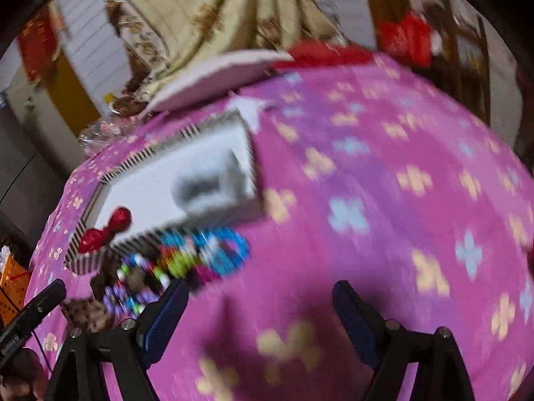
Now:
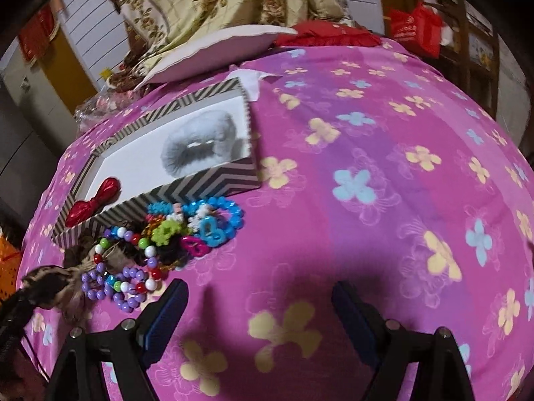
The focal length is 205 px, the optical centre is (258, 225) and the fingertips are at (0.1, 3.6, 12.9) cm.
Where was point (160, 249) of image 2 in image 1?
[174, 278]
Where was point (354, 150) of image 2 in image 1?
[348, 179]
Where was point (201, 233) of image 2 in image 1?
[212, 262]
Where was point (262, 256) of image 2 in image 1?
[267, 282]
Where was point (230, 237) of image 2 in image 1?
[238, 266]
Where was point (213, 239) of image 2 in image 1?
[222, 268]
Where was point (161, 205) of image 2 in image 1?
[172, 236]
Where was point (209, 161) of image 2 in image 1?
[216, 197]
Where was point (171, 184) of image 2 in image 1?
[181, 219]
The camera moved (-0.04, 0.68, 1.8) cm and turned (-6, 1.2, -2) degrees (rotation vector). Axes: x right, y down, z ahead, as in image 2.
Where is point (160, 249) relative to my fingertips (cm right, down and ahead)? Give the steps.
In image 1: (174, 278)
Lens distortion: small
With the camera's turn undone = (174, 278) rotated by (6, -1.2, 2) degrees = (169, 253)
Disparity in x = 169 − 160 = 9 px, too small to triangulate
Depth by eye ≈ 13.7 cm
Right of the camera ≈ -7.2 cm
Down from the camera ≈ 1.7 cm
From the fingertips = (right, down, depth) − fingertips = (-7.2, 1.7, 13.7) − (0.1, 3.6, 12.9) = (-7.3, -1.9, 0.8) cm
Would the fingertips close on that exact spot? no
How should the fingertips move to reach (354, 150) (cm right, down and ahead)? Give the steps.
In image 1: (348, 179)
Lens distortion: too large to triangulate
Depth by eye ≈ 15.6 cm
Right of the camera ≈ 8.4 cm
Down from the camera ≈ -6.5 cm
From the fingertips = (right, down, depth) − fingertips = (8.4, -6.5, 15.6) − (0.1, 3.6, 12.9) = (8.3, -10.1, 2.7) cm
Would the fingertips close on that exact spot? no
